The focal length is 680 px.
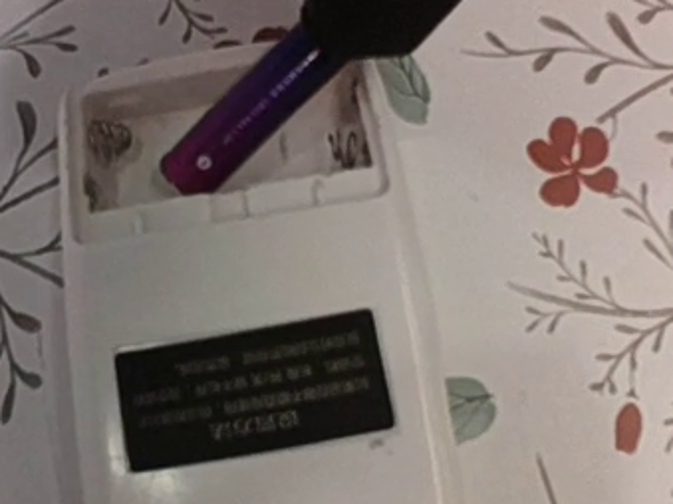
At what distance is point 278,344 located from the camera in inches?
3.62

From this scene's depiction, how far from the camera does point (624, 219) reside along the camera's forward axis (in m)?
0.119

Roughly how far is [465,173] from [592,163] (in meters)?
0.025

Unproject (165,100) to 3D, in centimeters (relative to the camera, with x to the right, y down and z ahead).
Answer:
(-2.9, -2.7, 11.3)

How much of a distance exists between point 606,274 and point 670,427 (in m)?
0.029

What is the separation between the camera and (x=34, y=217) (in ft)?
0.379

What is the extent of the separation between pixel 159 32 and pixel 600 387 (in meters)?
0.106

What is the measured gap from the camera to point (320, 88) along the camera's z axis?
0.108 meters

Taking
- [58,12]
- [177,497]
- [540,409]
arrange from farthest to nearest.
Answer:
[58,12], [540,409], [177,497]

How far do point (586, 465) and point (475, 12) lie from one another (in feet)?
0.291

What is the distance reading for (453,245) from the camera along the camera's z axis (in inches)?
4.57

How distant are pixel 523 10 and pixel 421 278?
70mm

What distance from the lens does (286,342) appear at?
0.302 feet

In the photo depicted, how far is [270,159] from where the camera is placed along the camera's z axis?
11.4 centimetres

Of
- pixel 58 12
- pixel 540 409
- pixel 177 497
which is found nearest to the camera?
pixel 177 497

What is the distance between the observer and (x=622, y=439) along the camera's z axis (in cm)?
10.7

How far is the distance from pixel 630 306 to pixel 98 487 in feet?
0.305

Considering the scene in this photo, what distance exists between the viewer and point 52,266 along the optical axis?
0.370 ft

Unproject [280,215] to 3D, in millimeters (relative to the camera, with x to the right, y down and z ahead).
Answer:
(-8, -5, 99)

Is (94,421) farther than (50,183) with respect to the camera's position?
No

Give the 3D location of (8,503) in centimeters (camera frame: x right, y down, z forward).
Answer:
(-5.5, 4.3, 10.0)

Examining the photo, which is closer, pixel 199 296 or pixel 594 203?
pixel 199 296
